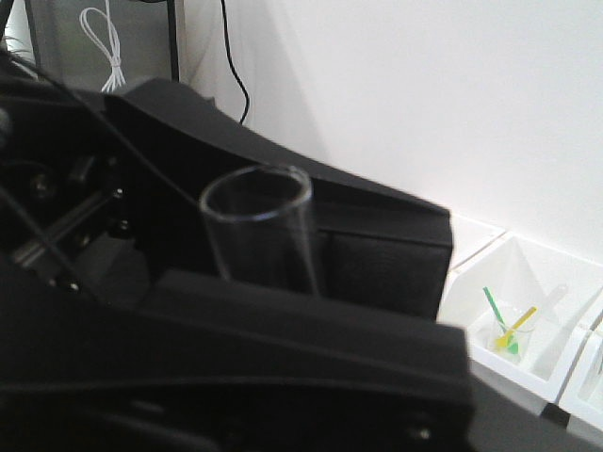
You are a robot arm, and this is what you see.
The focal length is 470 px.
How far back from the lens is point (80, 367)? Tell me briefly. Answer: In this image, the depth of point (80, 367) is roughly 6 centimeters.
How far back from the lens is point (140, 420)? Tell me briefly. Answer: In this image, the depth of point (140, 420) is roughly 6 centimeters.
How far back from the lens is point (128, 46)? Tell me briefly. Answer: In this image, the depth of point (128, 46) is roughly 97 centimeters.
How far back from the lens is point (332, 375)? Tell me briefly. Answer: In this image, the depth of point (332, 375) is roughly 7 centimeters.
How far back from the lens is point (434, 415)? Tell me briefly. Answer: In this image, the depth of point (434, 415) is roughly 6 centimeters.
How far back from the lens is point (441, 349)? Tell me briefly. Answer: In this image, the depth of point (441, 349) is roughly 7 centimeters.
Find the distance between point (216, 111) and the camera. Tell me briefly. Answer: From the viewpoint of this photo, point (216, 111) is 16 centimeters away.
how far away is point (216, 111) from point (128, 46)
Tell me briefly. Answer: Measured point to point, point (128, 46) and point (216, 111) are 93 centimeters apart.
